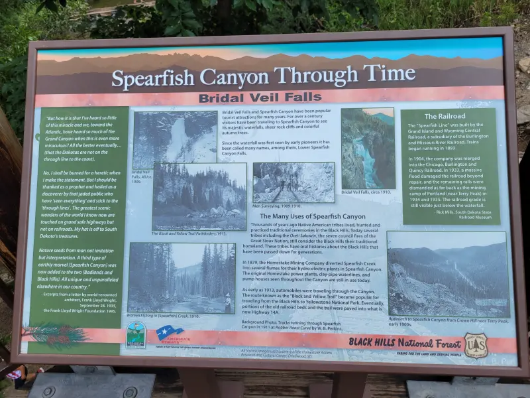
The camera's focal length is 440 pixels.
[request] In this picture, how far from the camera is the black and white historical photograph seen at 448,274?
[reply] 83.0 centimeters
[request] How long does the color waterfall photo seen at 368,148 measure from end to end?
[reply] 15.7 centimeters
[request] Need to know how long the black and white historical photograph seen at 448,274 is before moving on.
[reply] 22.7 centimeters
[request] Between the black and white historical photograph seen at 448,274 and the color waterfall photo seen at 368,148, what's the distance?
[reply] 28.4 centimeters
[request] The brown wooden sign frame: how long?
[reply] 95.9 centimeters
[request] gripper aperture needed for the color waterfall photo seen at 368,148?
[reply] 10.4 centimeters
